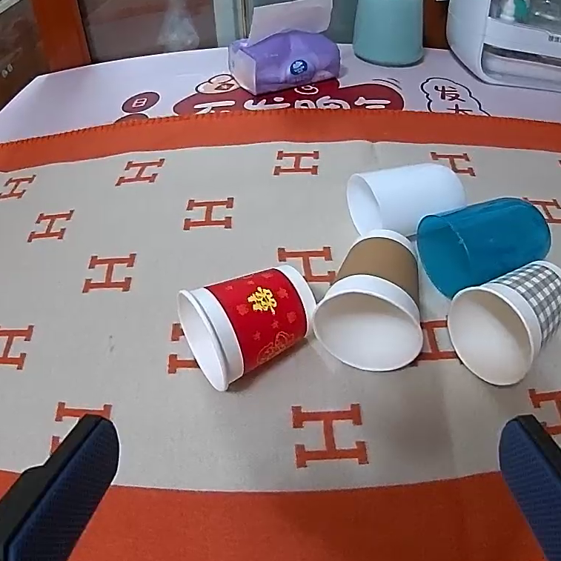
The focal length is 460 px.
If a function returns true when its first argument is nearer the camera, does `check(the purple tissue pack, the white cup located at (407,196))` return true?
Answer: No
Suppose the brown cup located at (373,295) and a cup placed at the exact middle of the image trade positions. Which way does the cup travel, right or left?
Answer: Right
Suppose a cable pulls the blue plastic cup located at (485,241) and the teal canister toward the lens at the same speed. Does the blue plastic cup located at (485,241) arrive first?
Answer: Yes
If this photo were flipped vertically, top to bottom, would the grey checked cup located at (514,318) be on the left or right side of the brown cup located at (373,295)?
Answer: Right
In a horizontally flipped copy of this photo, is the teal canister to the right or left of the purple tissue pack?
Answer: Left
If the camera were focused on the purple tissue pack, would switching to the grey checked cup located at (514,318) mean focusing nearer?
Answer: Yes
